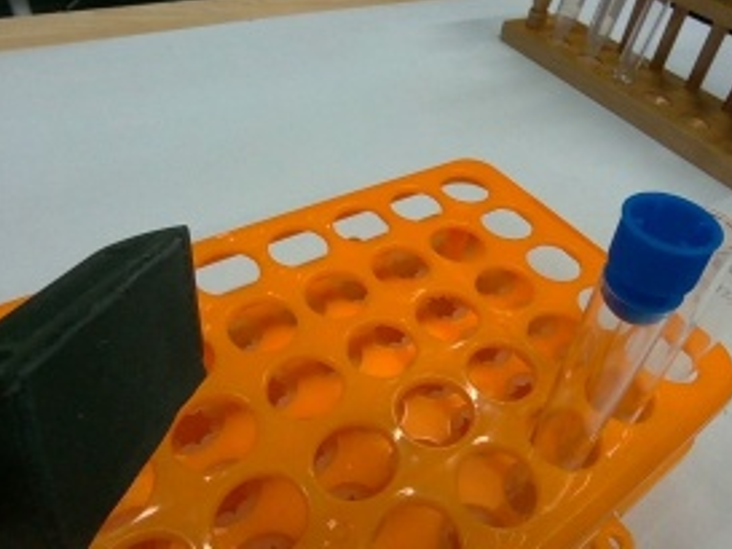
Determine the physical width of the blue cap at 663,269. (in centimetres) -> 1.5 cm
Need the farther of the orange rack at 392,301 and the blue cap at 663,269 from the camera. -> The farther one is the orange rack.
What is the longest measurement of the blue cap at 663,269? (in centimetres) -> That's around 2.2 cm.
